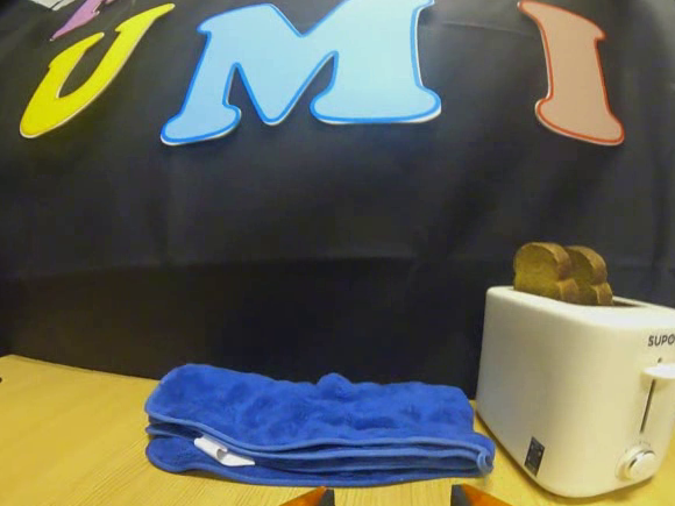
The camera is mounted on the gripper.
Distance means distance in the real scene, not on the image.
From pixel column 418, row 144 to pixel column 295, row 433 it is 0.371 m.
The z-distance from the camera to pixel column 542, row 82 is 0.417 m.
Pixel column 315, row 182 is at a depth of 0.428 m.
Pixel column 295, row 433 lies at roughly 0.271 m from the camera.
